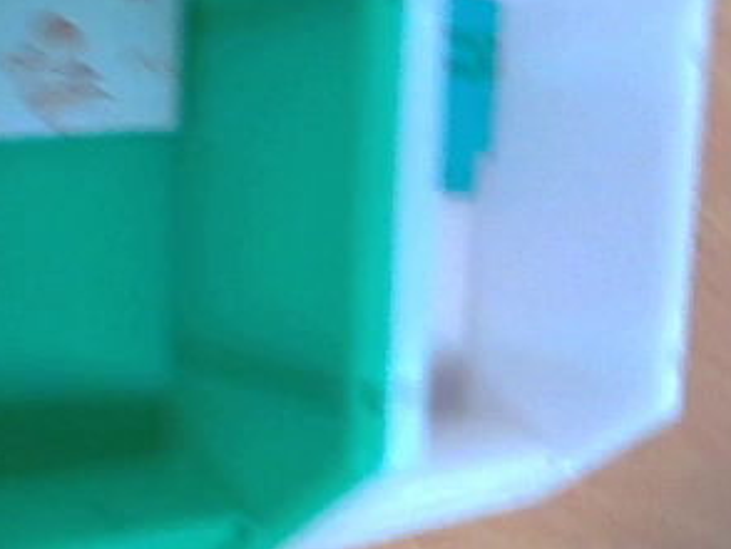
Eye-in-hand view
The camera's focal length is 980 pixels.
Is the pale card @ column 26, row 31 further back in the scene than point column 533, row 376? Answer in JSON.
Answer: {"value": false}
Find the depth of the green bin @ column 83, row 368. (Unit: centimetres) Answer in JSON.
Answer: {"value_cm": 25.1}
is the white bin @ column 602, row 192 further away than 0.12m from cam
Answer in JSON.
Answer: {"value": true}
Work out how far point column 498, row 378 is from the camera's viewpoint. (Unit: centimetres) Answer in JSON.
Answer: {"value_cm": 33.2}
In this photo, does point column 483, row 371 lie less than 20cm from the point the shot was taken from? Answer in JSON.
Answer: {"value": false}
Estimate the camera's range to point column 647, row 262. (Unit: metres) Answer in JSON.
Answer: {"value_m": 0.291}
